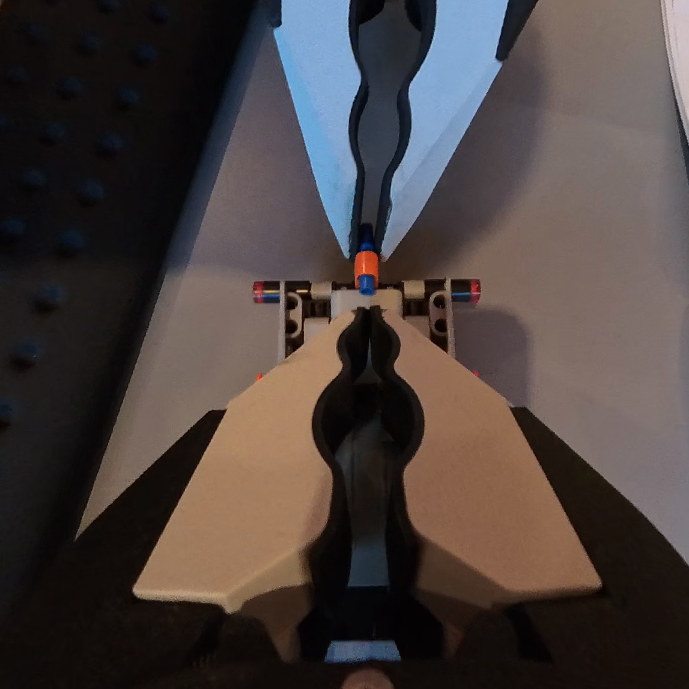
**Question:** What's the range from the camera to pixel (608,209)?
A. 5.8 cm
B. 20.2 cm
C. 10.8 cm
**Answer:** B.

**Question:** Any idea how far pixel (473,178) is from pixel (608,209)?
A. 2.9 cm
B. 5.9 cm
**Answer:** B.

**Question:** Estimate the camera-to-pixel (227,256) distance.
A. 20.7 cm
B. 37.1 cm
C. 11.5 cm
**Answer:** A.

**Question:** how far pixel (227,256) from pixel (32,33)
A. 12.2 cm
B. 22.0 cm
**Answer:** A.

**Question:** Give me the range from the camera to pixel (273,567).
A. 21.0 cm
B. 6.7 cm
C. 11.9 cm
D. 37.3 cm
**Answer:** B.

